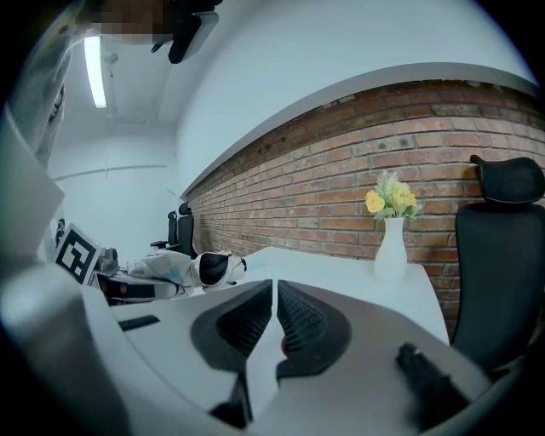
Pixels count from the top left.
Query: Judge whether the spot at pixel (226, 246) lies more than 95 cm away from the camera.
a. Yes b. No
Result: a
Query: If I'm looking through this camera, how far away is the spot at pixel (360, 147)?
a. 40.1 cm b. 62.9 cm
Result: a
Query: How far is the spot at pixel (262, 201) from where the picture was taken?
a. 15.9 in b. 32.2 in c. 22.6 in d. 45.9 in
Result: b
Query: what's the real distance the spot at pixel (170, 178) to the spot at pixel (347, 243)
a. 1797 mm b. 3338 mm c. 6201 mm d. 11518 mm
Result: b
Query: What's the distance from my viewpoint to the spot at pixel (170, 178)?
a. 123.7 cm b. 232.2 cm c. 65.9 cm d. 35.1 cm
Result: b
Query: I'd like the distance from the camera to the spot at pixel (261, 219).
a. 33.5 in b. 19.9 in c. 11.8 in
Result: a
